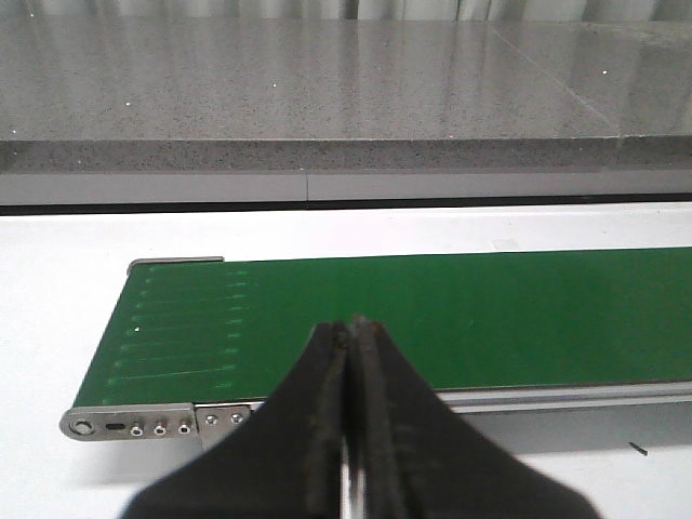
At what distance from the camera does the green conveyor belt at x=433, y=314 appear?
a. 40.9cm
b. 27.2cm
a
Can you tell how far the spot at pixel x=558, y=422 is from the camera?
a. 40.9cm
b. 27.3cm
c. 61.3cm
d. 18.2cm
a
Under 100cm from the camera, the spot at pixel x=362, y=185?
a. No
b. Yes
b
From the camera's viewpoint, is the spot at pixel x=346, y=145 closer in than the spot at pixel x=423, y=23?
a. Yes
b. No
a
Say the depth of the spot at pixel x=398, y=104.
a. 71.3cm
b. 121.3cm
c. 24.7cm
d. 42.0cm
a
